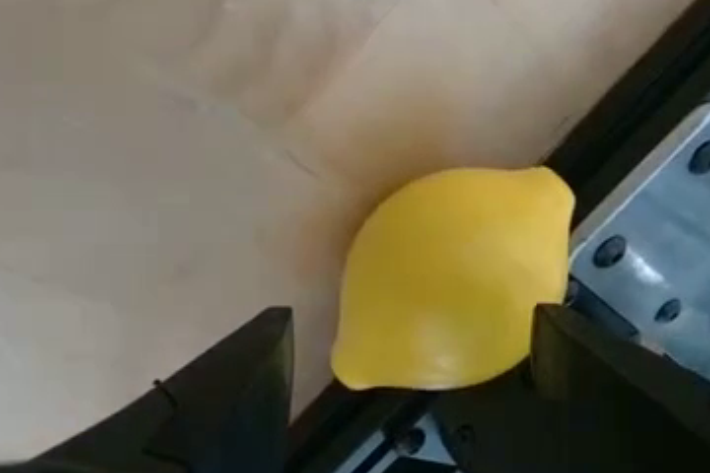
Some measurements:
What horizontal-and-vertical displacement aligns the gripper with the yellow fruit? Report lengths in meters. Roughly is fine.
right: 0.01 m, then up: 0.00 m
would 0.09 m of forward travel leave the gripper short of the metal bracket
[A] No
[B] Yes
A
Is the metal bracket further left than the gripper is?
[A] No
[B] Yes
A
